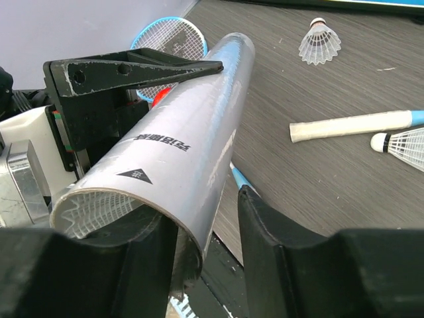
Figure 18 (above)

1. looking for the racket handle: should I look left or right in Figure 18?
right
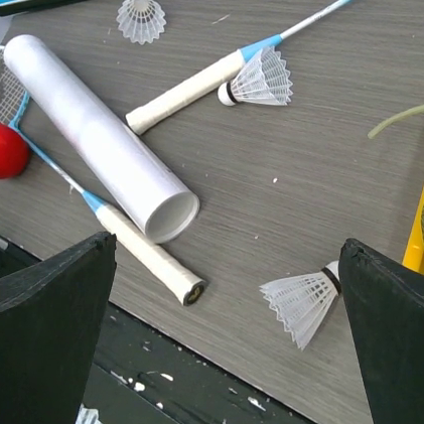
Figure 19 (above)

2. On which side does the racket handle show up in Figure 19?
left
